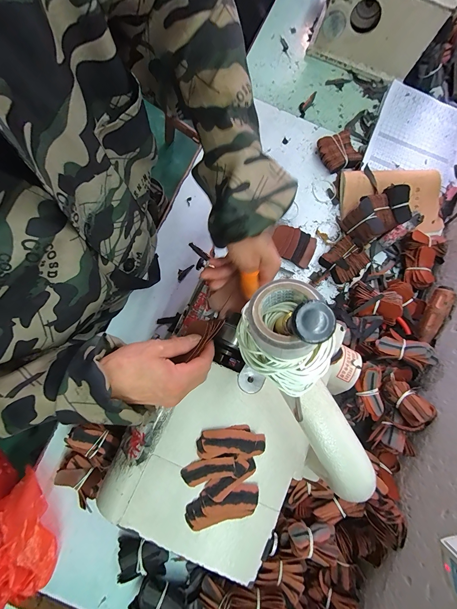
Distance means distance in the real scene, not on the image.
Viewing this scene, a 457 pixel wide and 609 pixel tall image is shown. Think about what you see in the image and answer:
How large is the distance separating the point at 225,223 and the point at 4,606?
2.150 ft

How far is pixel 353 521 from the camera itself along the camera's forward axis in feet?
1.325

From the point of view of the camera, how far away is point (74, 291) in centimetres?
26.7

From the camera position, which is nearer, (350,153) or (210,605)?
(210,605)

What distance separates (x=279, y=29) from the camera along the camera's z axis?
0.620 meters

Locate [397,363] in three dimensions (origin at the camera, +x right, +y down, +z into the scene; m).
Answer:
(0.286, 0.101, 0.448)

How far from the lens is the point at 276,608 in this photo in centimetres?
35.4

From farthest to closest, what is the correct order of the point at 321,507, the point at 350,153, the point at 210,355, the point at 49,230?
1. the point at 350,153
2. the point at 321,507
3. the point at 210,355
4. the point at 49,230

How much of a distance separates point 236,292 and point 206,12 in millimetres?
269

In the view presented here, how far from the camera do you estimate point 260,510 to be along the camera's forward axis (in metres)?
0.328

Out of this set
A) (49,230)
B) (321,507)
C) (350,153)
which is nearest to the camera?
(49,230)

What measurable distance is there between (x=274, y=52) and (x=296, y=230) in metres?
0.443

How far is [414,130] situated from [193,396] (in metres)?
0.732

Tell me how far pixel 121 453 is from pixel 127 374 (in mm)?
156

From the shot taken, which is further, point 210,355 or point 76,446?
point 76,446

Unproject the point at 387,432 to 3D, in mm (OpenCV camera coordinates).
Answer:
(243, 195, 403)

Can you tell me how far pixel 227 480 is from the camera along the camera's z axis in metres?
0.326

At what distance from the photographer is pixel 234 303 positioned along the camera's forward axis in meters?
0.352

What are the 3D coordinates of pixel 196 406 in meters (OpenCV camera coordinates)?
(-0.041, 0.131, 0.339)

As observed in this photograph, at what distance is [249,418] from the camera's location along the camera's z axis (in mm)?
342

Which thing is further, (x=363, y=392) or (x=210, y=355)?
(x=363, y=392)

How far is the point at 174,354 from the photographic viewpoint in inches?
11.45

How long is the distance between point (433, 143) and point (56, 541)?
40.77 inches
